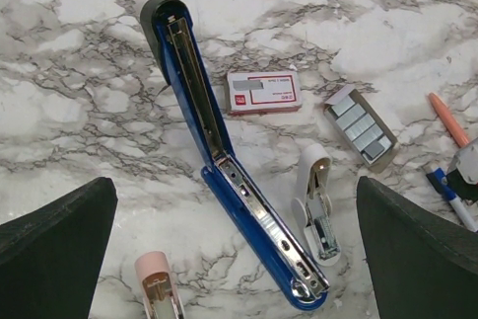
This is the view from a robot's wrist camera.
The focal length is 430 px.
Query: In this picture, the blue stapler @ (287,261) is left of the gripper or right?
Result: right
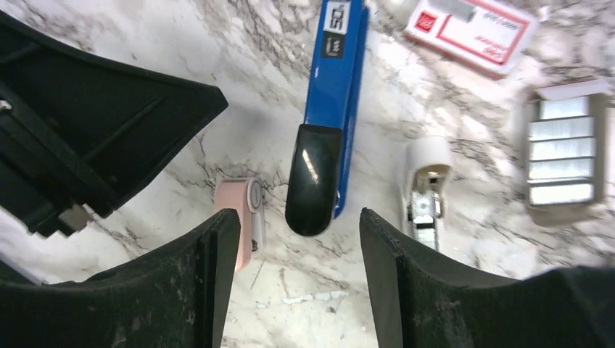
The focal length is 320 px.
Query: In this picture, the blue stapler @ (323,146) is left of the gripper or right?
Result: right
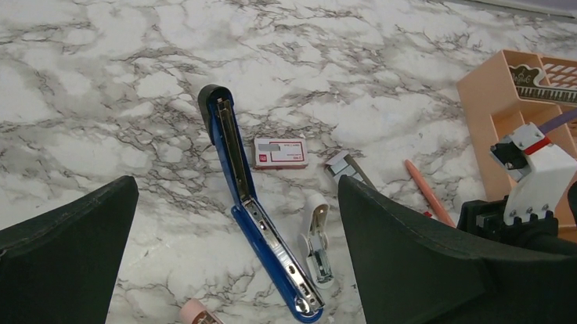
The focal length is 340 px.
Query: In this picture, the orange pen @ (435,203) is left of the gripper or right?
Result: right
